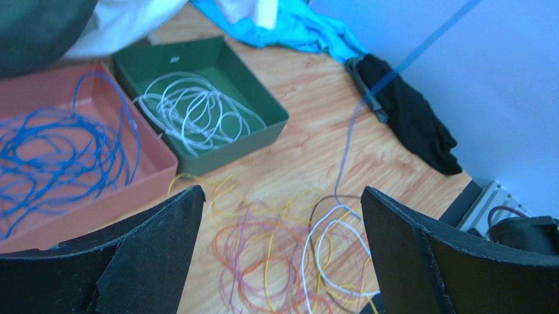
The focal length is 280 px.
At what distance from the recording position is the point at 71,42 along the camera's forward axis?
0.286m

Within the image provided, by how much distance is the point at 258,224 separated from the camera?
0.385 metres

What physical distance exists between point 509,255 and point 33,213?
1.290 ft

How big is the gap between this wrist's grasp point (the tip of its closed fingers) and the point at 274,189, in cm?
27.9

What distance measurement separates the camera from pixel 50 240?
26.9 centimetres

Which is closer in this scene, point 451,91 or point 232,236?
point 232,236

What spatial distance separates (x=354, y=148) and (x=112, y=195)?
0.410 m

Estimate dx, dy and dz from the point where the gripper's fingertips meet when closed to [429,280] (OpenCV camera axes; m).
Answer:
(0.042, 0.016, -0.069)

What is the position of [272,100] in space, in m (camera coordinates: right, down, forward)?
(-0.017, -0.095, 0.456)

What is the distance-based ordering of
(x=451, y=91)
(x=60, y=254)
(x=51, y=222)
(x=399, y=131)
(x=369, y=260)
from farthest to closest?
1. (x=451, y=91)
2. (x=399, y=131)
3. (x=369, y=260)
4. (x=51, y=222)
5. (x=60, y=254)

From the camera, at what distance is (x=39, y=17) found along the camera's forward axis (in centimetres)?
25.5

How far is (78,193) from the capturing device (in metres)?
0.322

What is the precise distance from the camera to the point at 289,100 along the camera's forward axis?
0.556 meters

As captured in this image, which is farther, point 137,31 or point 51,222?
point 137,31

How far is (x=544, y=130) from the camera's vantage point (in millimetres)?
568

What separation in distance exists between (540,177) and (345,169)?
0.452m

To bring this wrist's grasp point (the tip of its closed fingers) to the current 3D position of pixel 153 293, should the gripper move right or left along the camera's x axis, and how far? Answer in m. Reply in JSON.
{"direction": "left", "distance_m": 0.042}

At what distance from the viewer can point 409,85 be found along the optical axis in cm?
72.6

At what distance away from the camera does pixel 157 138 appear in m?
0.323

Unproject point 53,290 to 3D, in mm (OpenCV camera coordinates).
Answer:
(-44, 25, 54)

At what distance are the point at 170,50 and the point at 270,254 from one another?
339 millimetres

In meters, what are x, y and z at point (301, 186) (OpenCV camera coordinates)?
(0.028, 0.041, 0.449)

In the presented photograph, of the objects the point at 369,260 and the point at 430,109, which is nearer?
the point at 369,260

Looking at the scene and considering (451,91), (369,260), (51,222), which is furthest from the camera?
(451,91)

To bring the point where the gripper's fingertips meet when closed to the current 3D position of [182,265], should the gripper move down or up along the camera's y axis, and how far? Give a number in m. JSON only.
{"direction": "down", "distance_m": 0.026}

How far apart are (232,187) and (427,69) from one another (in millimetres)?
570

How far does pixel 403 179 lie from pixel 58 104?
1.868 feet
